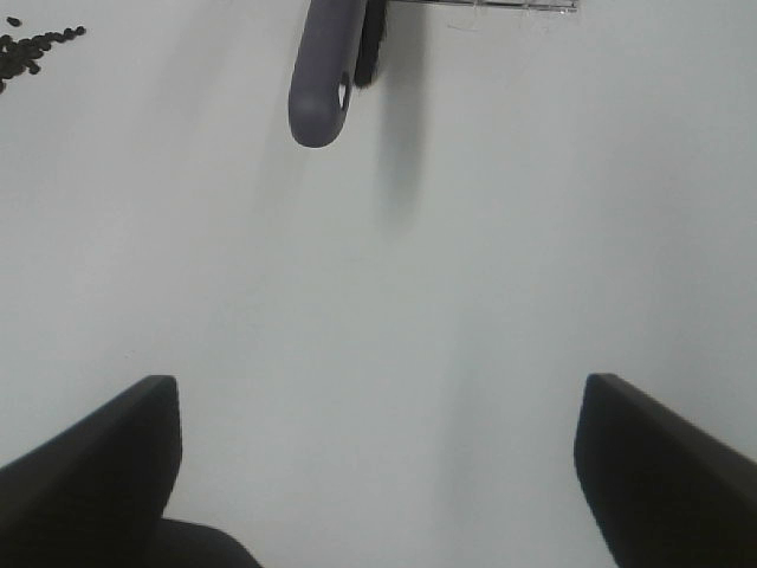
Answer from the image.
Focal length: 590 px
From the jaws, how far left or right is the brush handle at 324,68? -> left by 0.022 m
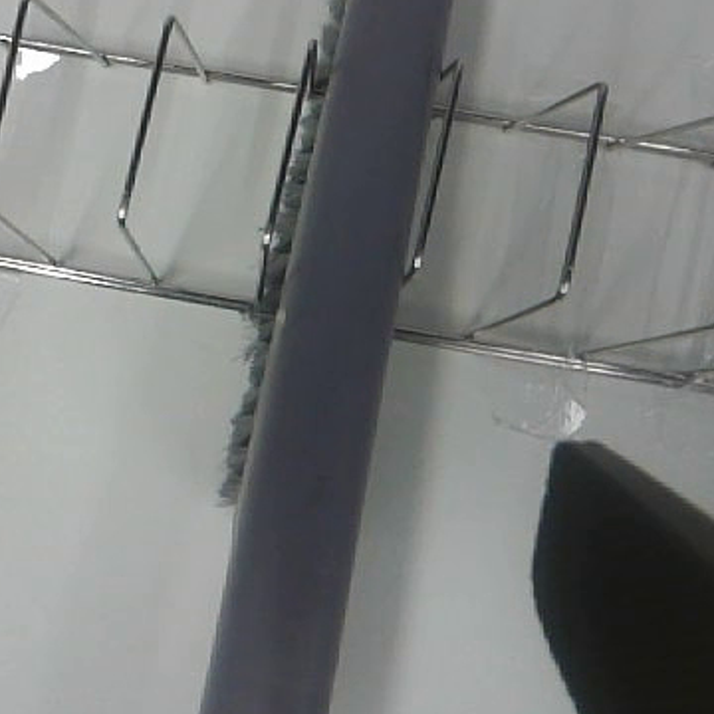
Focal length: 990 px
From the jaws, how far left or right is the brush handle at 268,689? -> right by 0.012 m
